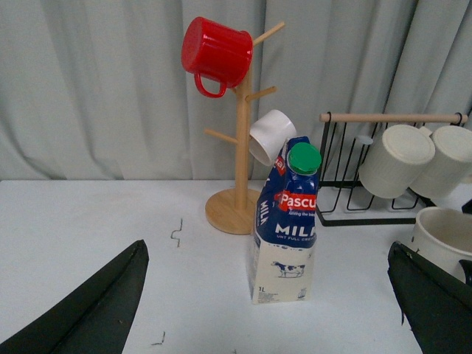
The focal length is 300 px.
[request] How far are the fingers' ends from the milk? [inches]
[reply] The milk lies roughly 7.2 inches from the fingertips.
